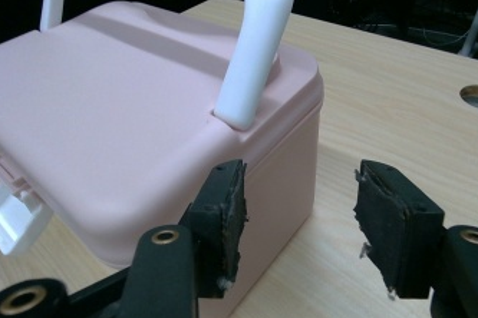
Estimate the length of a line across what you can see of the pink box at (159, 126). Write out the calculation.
Physical size ≈ 24.7 cm
Edge pixels: (23, 35), (302, 222)
Size in the image = √((302 - 23)² + (222 - 35)²) = 336 px
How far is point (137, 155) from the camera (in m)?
0.141
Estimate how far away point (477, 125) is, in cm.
34.6
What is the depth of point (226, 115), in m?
0.149
